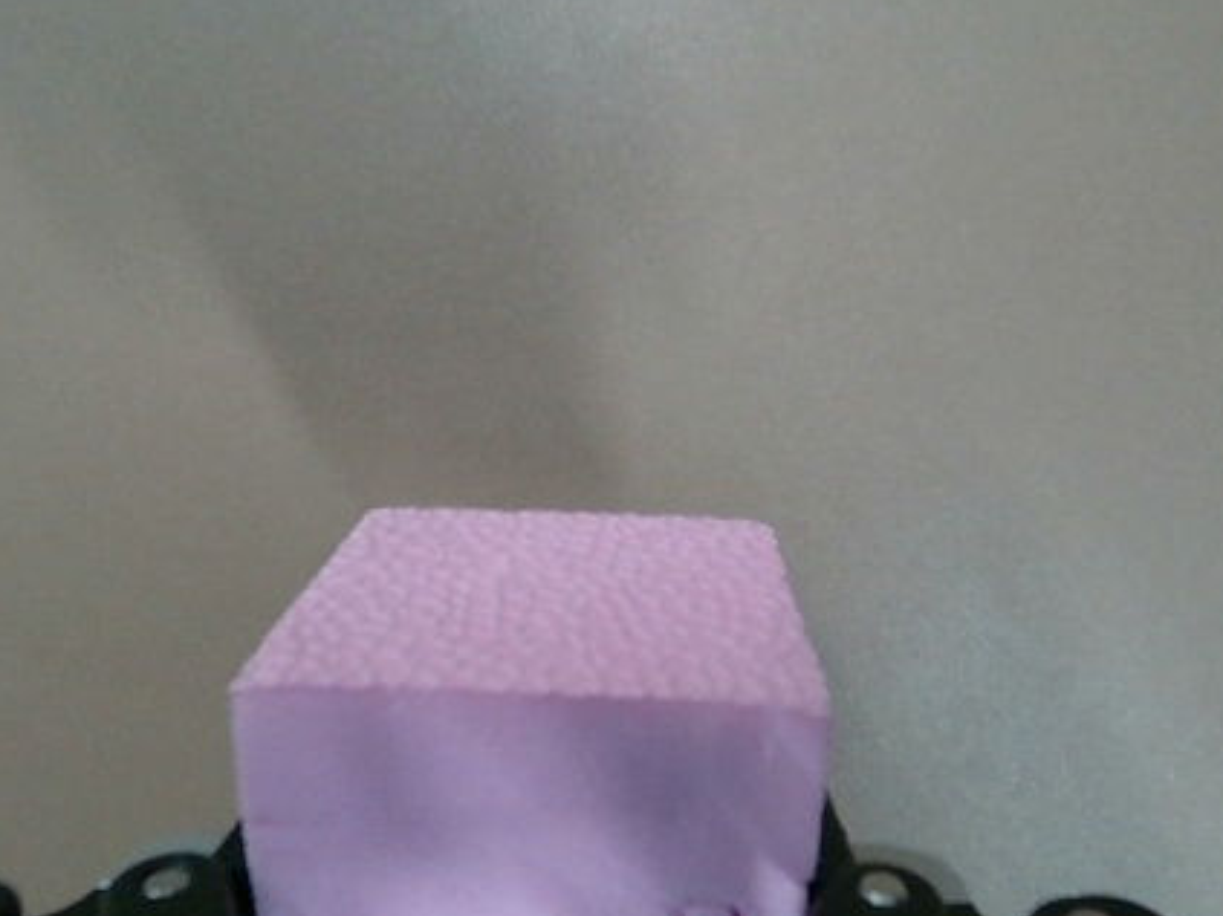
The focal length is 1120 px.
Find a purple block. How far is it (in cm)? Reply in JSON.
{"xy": [533, 735], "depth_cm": 10.9}
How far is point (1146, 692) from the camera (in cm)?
26.4
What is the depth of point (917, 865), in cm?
27.3
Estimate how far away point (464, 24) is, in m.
0.247
